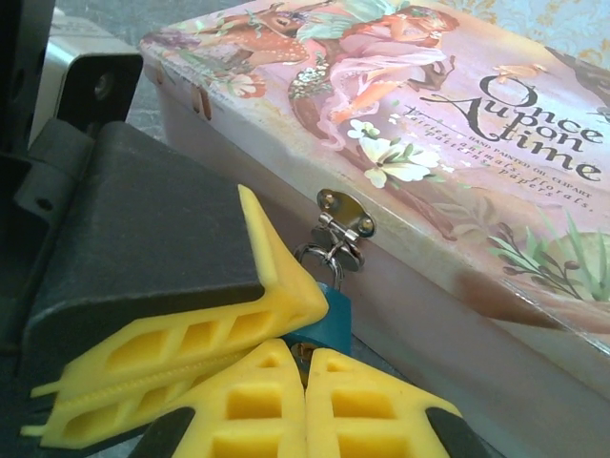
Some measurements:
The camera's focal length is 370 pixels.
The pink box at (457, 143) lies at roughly 13.7 cm from the camera.
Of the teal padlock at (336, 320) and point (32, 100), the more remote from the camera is the teal padlock at (336, 320).
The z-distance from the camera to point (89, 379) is 6.1 cm.
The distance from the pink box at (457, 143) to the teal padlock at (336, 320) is 8.2 cm.
